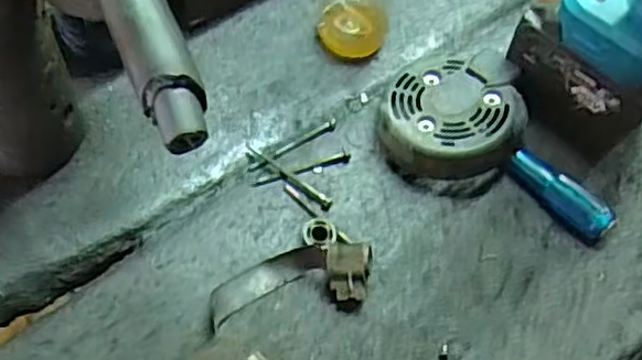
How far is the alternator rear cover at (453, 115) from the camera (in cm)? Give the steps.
Edge pixels: (377, 118), (528, 118)
Physical size ≈ 12.2 cm
Apparent size = 528 − 377 = 151 px
Focal length ≈ 700 px
Depth = focal length × physical size / apparent size = 700 × 12.2 / 151 = 56.6 cm
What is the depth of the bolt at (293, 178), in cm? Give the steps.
Edge pixels: (246, 146), (330, 206)
Physical size ≈ 8.2 cm
Apparent size = √((330 − 246)² + (206 − 146)²) = 103 px
Depth = focal length × physical size / apparent size = 700 × 8.2 / 103 = 55.7 cm
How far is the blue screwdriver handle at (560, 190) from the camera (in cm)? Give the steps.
Edge pixels: (511, 155), (606, 233)
Physical size ≈ 9.7 cm
Apparent size = √((606 − 511)² + (233 − 155)²) = 123 px
Depth = focal length × physical size / apparent size = 700 × 9.7 / 123 = 55.2 cm
